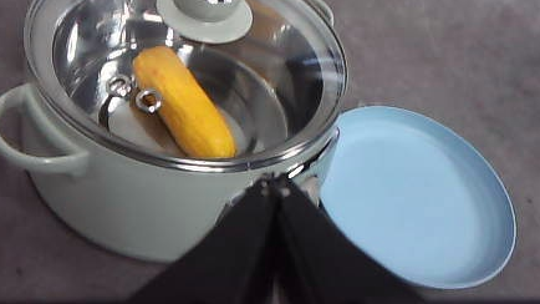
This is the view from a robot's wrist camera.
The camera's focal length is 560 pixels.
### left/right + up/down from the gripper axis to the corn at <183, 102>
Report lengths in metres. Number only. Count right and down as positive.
[-0.072, 0.103]

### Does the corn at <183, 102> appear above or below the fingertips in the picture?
above

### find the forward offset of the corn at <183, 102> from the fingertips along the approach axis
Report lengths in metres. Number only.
0.296

